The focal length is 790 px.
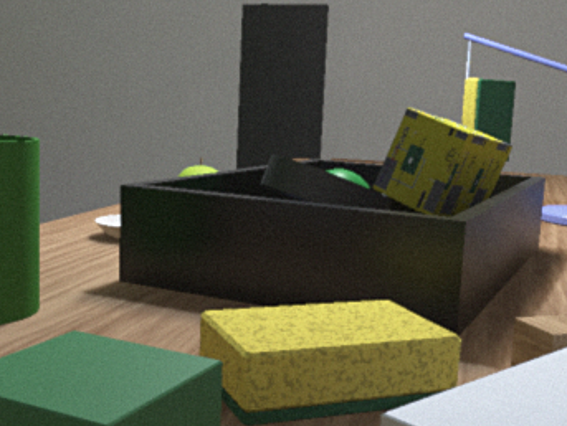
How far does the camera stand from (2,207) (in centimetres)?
47.4

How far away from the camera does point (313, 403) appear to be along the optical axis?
1.194 ft

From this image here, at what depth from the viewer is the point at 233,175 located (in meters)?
0.736

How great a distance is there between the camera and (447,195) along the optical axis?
2.135 ft

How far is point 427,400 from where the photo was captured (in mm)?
314

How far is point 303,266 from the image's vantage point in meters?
0.541

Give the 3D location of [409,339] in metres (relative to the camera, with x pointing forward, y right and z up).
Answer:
(0.381, 0.060, -0.061)

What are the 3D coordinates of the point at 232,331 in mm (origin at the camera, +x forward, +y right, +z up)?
(380, -25, -57)

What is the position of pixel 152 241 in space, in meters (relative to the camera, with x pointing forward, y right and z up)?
(0.591, -0.098, -0.022)

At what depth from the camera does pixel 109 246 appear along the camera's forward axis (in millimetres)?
741

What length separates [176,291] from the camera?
1.925 feet

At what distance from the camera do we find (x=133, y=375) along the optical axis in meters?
0.239
